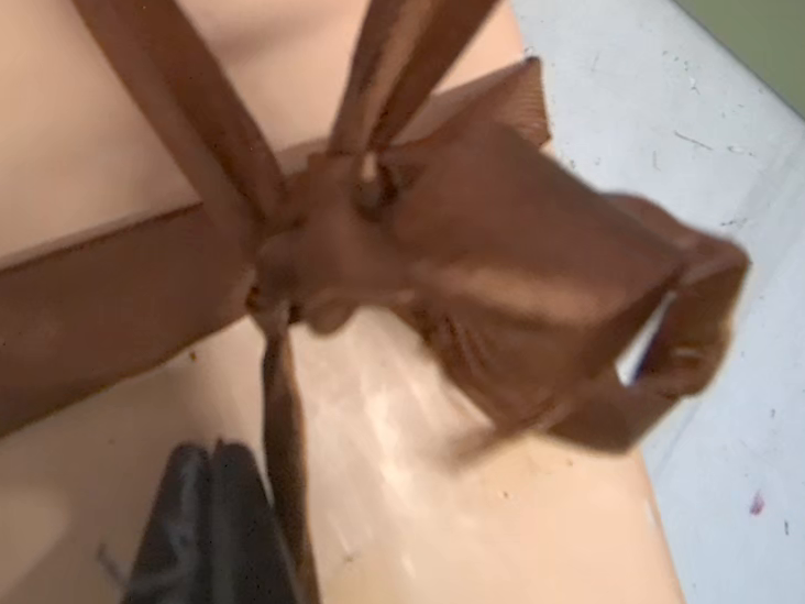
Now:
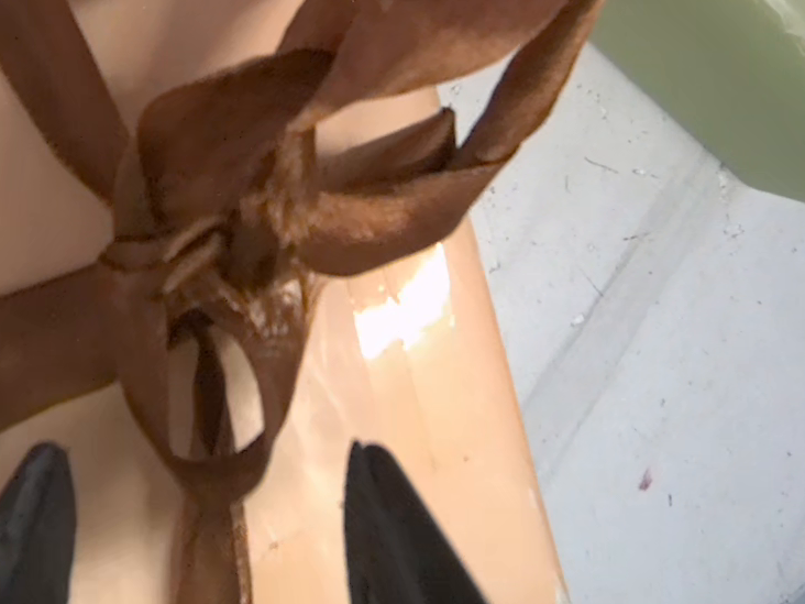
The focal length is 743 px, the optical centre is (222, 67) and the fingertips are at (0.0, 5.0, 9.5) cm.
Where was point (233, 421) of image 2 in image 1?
[303, 408]
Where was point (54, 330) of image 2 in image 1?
[103, 295]
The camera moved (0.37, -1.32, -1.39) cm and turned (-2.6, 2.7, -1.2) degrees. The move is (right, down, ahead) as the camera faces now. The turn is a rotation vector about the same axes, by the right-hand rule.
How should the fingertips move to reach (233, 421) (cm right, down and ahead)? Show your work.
In image 1: (303, 408)
Lens distortion: small
Corrected for the turn = (303, 408) rotated by (2.6, -2.7, 1.2) degrees = (260, 368)
Parallax in y = 368 - 421 = -53 px
Pixels from centre = 368 - 67 = 301 px
Depth = (focal length * move down - pixels from centre * move ahead) / parallax = (743 * (-1.32) - 301 * (-1.39)) / (-53) = (-980.76 - (-418.39)) / (-53) = -562.37 / (-53) = 10.6 cm
Right of the camera ~ 0.2 cm
Down from the camera ~ 4.7 cm
From the fingertips = (right, down, depth) - fingertips = (0.2, 4.7, 10.6) - (0.0, 5.0, 9.5) = (0.2, -0.3, 1.1) cm
Between the fingers? maybe
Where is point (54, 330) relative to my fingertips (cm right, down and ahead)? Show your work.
In image 1: (103, 295)
Lens distortion: small
Corrected for the turn = (103, 295) rotated by (2.6, -2.7, 1.2) degrees = (64, 258)
Parallax in y = 258 - 330 = -72 px
Pixels from centre = 258 - 67 = 191 px
Depth = (focal length * move down - pixels from centre * move ahead) / parallax = (743 * (-1.32) - 191 * (-1.39)) / (-72) = (-980.76 - (-265.49)) / (-72) = -715.27 / (-72) = 9.9 cm
Right of the camera ~ -2.2 cm
Down from the camera ~ 3.3 cm
From the fingertips = (right, down, depth) - fingertips = (-2.2, 3.3, 9.9) - (0.0, 5.0, 9.5) = (-2.2, -1.7, 0.4) cm
Between the fingers? maybe
